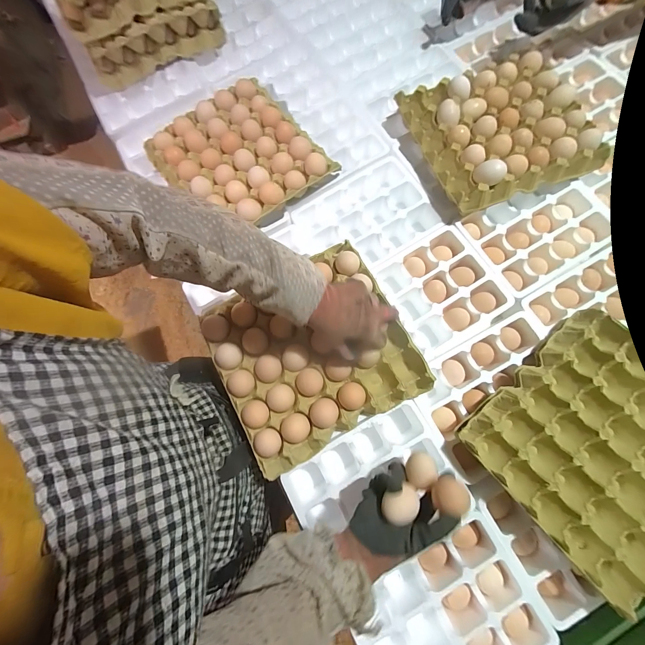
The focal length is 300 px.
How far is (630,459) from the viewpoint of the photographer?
0.398 meters

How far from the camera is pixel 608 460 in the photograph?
0.419m

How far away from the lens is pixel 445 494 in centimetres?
34.2

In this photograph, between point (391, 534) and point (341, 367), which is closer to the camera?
point (391, 534)

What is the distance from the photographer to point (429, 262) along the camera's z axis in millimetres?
555

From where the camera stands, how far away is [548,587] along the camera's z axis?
1.430 feet

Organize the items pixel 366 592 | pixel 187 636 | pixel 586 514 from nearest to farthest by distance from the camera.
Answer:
pixel 187 636 → pixel 366 592 → pixel 586 514

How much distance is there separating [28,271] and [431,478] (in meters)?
0.435

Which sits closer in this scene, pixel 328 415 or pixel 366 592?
pixel 366 592

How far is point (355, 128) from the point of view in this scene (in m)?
0.612

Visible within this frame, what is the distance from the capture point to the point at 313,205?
57.9 cm

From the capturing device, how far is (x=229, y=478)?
1.252 ft

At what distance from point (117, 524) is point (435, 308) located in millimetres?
484

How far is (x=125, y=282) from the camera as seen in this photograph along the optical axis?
5.037ft

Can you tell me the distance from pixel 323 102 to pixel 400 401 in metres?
0.628

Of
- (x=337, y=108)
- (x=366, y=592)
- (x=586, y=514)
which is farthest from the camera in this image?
(x=337, y=108)

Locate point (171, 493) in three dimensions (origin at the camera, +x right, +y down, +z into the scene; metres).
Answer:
(-0.113, 0.128, 0.223)

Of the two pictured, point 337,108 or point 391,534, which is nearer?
point 391,534

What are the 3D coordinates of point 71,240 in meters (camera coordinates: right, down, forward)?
(-0.187, -0.061, 0.222)

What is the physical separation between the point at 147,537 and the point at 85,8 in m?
0.843

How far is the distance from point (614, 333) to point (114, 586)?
0.643 m

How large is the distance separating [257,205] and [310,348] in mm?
270

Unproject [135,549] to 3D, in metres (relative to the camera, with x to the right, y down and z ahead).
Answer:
(-0.118, 0.144, 0.189)
